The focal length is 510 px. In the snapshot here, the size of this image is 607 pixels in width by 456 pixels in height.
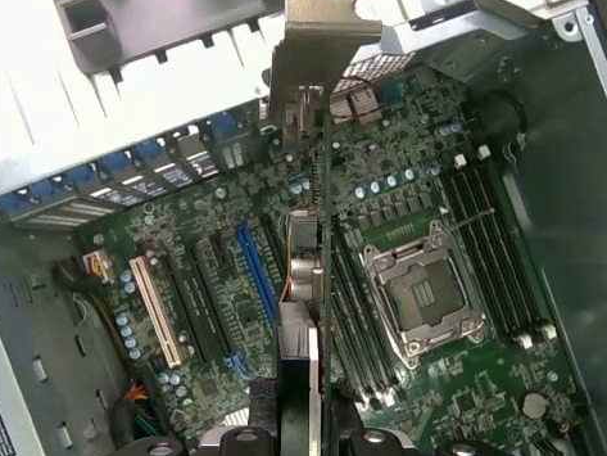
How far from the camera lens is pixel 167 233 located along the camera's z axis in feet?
1.27

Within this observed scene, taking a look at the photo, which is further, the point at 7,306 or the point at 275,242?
the point at 275,242

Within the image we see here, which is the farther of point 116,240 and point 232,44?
point 232,44

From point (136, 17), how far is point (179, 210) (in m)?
0.16

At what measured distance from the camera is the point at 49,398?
25.9 centimetres

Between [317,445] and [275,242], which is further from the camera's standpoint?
[275,242]

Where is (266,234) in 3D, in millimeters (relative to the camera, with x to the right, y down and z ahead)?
(-29, 5, 388)

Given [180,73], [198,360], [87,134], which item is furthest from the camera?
[180,73]

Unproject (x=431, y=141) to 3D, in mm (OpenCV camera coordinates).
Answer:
(101, -68, 407)

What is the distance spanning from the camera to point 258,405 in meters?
0.13

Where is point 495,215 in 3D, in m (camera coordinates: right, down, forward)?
(0.151, -0.010, 0.406)

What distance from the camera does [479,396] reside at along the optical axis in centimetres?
40.3

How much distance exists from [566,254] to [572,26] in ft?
0.53

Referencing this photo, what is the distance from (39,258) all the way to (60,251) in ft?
0.13

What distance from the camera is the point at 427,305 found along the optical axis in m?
0.40

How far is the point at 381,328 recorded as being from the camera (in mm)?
397

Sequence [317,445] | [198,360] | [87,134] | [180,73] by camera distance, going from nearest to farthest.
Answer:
[317,445] → [87,134] → [198,360] → [180,73]

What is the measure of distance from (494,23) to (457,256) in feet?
0.61

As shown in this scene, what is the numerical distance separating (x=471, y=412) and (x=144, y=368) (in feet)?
0.85

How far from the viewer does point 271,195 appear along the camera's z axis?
0.40m

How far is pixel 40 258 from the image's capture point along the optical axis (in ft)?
1.02

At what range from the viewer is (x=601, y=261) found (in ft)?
1.06

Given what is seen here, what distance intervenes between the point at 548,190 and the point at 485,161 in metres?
0.06
